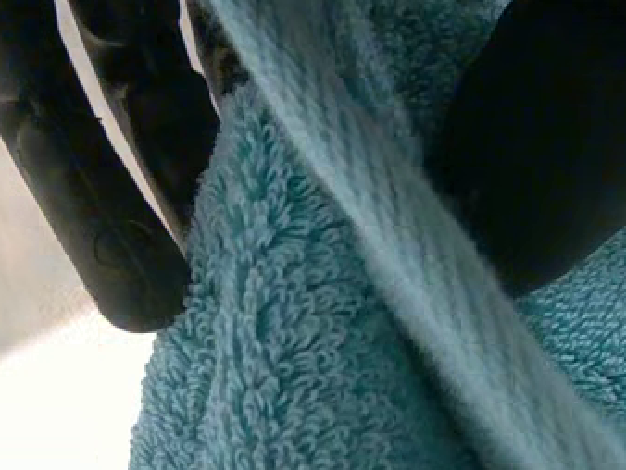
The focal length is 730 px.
From the look of it, the spot at pixel <12, 263> is 0.698 m from the camera.
From the look of it, the spot at pixel <21, 224> is 0.698 m from the camera.
From the look of it, the spot at pixel <80, 346> is 0.670 m from the camera.
